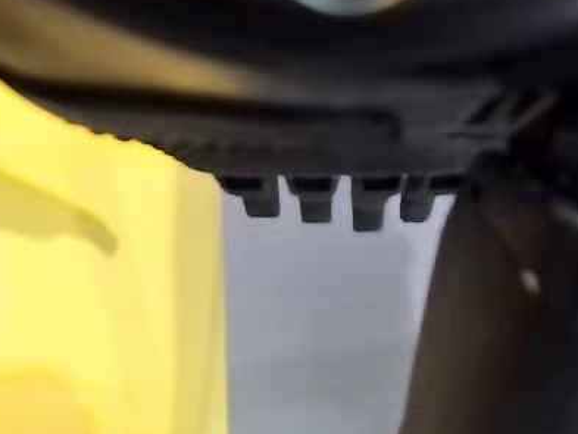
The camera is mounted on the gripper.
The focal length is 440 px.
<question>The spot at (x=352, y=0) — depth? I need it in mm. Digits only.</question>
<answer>44</answer>
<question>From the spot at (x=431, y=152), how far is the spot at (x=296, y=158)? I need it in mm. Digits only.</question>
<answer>21</answer>
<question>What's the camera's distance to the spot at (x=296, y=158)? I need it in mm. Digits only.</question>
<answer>71</answer>
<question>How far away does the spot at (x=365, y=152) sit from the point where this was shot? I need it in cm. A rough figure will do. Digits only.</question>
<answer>7</answer>
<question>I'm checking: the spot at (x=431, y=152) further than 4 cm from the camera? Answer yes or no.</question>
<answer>yes</answer>
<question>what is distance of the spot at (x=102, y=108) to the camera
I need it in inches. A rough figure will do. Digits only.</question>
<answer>2</answer>
